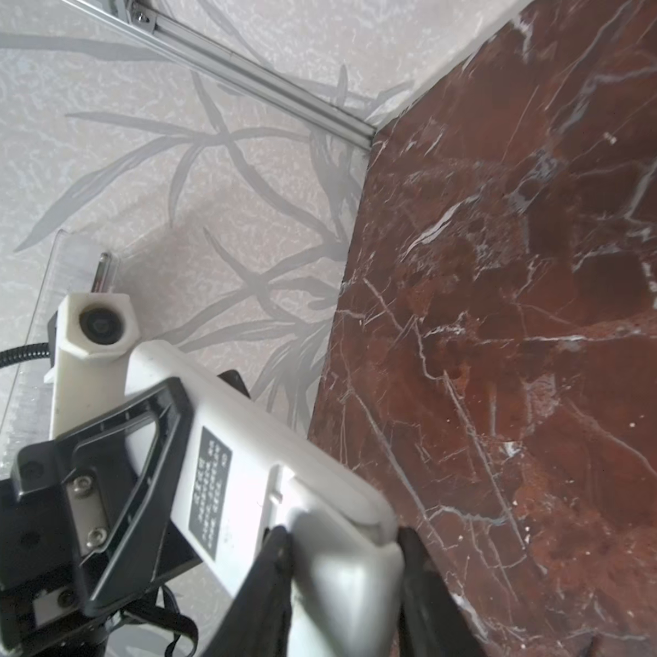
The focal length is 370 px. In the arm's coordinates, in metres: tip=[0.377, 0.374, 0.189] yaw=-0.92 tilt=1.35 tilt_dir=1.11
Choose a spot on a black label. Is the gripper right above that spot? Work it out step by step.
Black label: pixel (215, 455)
Spot straight below the gripper: (334, 542)
Gap right in the image ≈ -0.027 m
Gap up in the image ≈ 0.024 m
Image right, in the arm's axes = (cos(yaw), sin(yaw)) = (cos(-0.92), sin(-0.92)) = (0.606, -0.796)
Image up, in the arm's axes = (-sin(yaw), cos(yaw)) = (0.796, 0.606)
Move = gap right × image right + gap up × image up = -0.027 × (0.606, -0.796) + 0.024 × (0.796, 0.606) = (0.003, 0.036) m
Goal = tip + move = (0.377, 0.374) + (0.003, 0.036) = (0.380, 0.410) m
Length of the move = √(0.003² + 0.036²) = 0.036 m
Lined up (within 0.02 m)? 0.036 ≥ 0.02, so no
